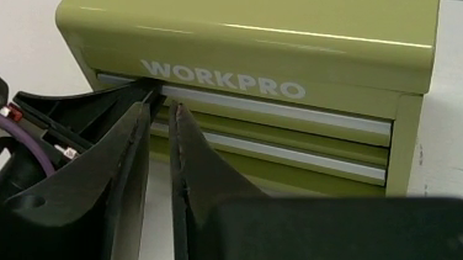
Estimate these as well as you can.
Query: The chest at (278,5), relative to the gripper: left side or right side?
Result: right
Query: How far forward of the tool tip is the chest at (278,5), along the tool axis? (in centimeters)
Result: 15.8
